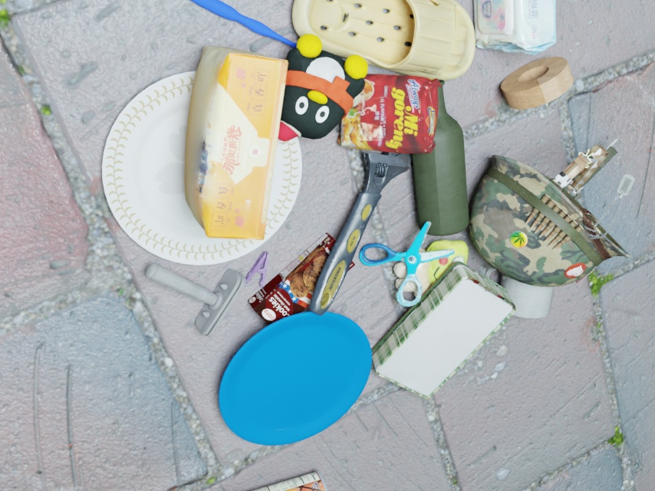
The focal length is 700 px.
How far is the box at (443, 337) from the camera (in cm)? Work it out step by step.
Endpoints: (491, 279), (391, 381)
Real size ≈ 20.7 cm
Apparent size = √((491 - 391)² + (381 - 279)²) = 143 px
Distance = focal length × real size / apparent size = 700 × 20.7 / 143 = 101.3 cm
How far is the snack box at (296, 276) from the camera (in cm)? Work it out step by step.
Endpoints: (253, 309), (335, 239)
Real size ≈ 14.6 cm
Apparent size = √((335 - 253)² + (309 - 239)²) = 108 px
Distance = focal length × real size / apparent size = 700 × 14.6 / 108 = 94.6 cm
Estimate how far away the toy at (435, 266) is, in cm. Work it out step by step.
Endpoints: (394, 286), (467, 244)
Real size ≈ 12.2 cm
Apparent size = √((467 - 394)² + (286 - 244)²) = 84 px
Distance = focal length × real size / apparent size = 700 × 12.2 / 84 = 101.7 cm
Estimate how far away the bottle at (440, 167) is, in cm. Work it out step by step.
Endpoints: (440, 81), (451, 234)
Real size ≈ 20.7 cm
Apparent size = √((451 - 440)² + (234 - 81)²) = 153 px
Distance = focal length × real size / apparent size = 700 × 20.7 / 153 = 94.7 cm
